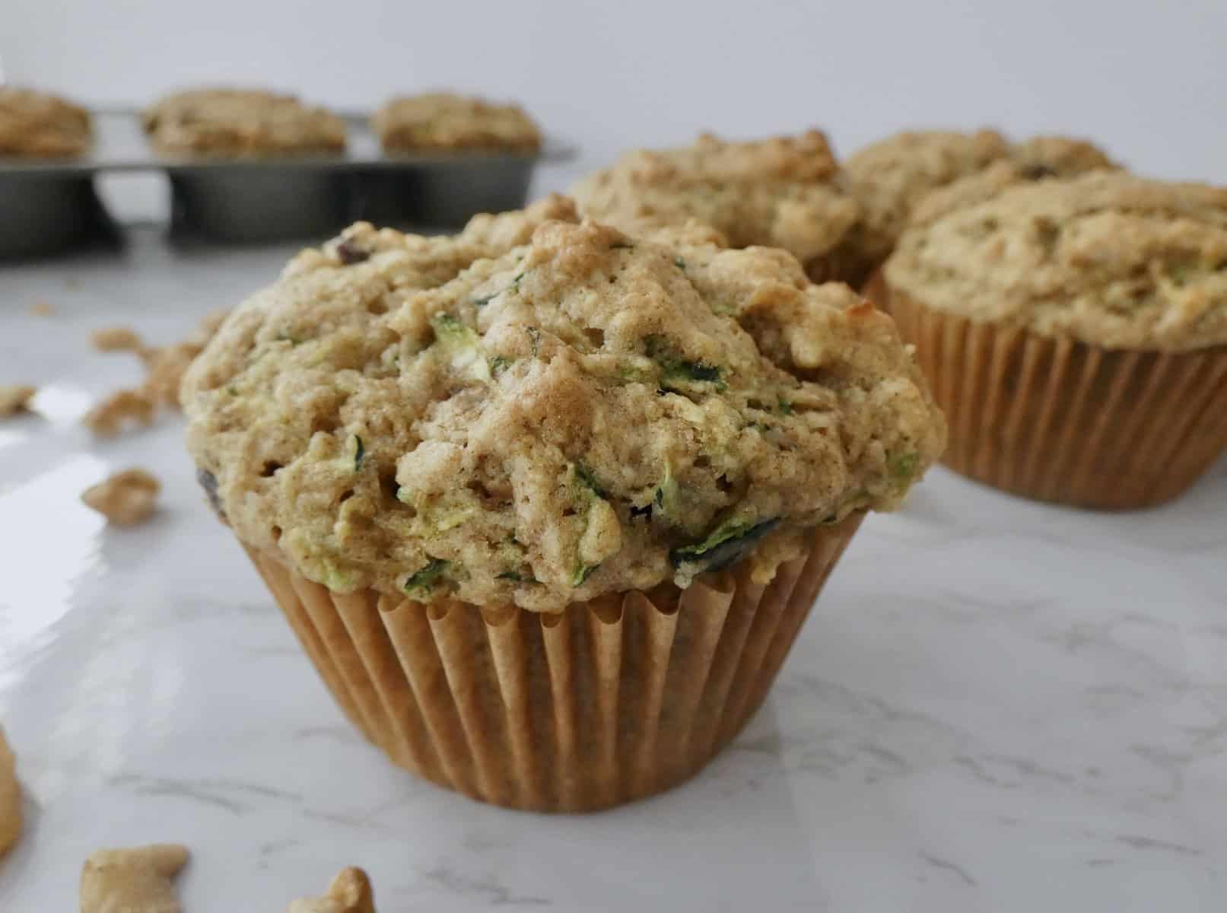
Given the walnut piece @ 124,497 and the brown paper muffin liner @ 556,676, return the one farther from the camera. Use a full sentence.
=> Between the walnut piece @ 124,497 and the brown paper muffin liner @ 556,676, the more distant from the lens is the walnut piece.
How long is the walnut piece @ 124,497 from one end to the other? Use a full sentence.
=> At full length, the walnut piece @ 124,497 measures close to 1.2 centimetres.
